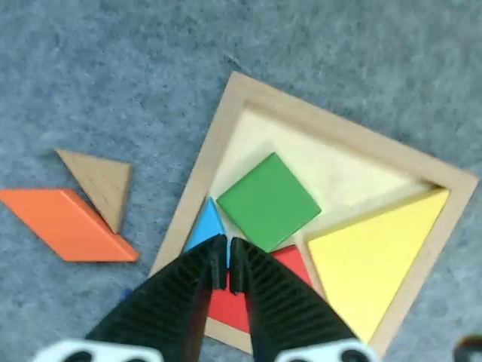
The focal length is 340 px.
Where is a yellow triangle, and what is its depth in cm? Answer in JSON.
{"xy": [364, 259], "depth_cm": 15.9}
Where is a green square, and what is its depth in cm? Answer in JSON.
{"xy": [268, 204], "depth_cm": 15.7}
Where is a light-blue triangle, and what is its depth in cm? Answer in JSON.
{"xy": [208, 225], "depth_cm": 15.9}
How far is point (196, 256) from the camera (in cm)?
11.1
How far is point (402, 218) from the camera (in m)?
0.16
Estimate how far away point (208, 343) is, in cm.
17.7
